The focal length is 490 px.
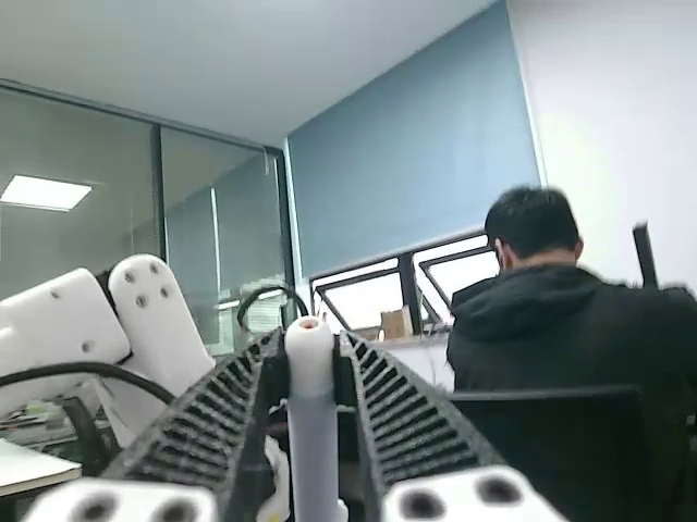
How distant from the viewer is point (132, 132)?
322.3 centimetres

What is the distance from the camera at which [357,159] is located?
3.097 metres

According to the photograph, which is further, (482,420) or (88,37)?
(88,37)

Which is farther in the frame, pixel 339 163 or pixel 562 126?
pixel 339 163

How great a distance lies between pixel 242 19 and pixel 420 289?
1.699 m

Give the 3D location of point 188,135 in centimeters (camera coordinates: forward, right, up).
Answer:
(343.8, -118.0, 88.1)

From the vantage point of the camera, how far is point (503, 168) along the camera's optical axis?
234.0 cm

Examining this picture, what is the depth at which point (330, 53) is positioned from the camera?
284.3 centimetres

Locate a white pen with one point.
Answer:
[310, 413]

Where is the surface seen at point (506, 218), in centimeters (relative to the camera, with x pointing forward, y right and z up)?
(100.2, 30.4, 8.8)

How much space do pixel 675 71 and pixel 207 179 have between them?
277.3cm

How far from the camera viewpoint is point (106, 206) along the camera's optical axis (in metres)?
3.046

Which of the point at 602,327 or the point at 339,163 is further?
the point at 339,163

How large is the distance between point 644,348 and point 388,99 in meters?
2.472

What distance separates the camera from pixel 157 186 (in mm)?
3241

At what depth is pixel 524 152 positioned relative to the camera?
2.266m

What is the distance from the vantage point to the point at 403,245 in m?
2.771

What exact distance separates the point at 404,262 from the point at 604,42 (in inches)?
54.31
